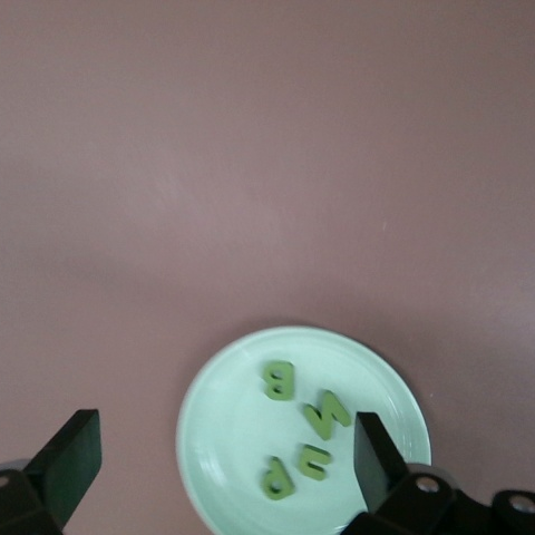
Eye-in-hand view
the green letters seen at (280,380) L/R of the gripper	right
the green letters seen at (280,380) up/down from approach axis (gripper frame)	down 4.6 cm
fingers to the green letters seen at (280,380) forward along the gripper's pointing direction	19.5 cm
